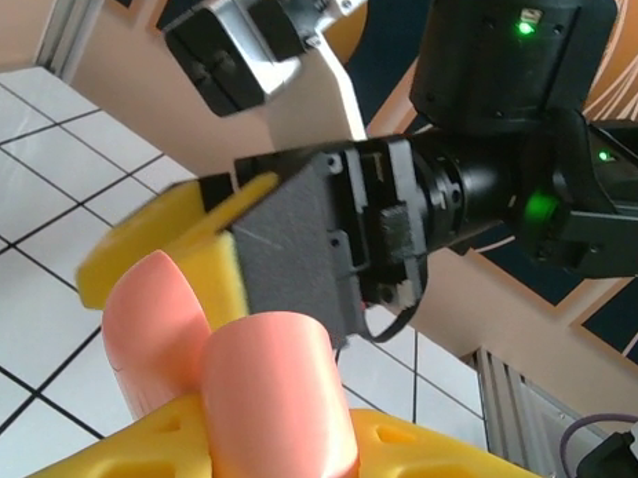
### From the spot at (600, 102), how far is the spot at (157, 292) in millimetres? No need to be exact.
677 mm

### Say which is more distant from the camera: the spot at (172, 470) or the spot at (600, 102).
the spot at (600, 102)

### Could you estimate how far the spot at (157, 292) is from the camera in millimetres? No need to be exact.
96 mm

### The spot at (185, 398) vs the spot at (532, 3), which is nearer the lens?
the spot at (185, 398)

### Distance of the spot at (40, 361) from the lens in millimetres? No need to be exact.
362 mm

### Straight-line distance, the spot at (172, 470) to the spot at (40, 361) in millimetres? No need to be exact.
345 mm

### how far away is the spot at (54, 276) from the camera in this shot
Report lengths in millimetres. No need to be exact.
429 mm

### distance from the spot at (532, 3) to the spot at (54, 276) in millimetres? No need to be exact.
388 mm

